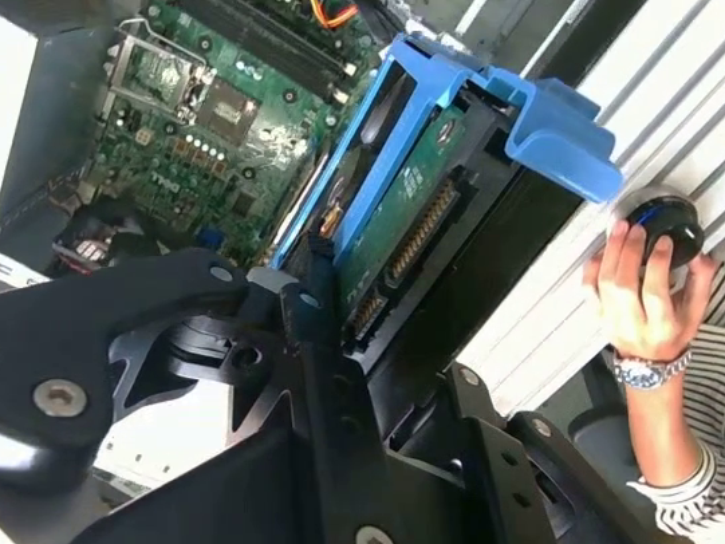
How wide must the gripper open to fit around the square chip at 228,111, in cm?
4.1 cm, roughly.
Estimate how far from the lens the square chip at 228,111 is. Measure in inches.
Estimated at 17.3 in.
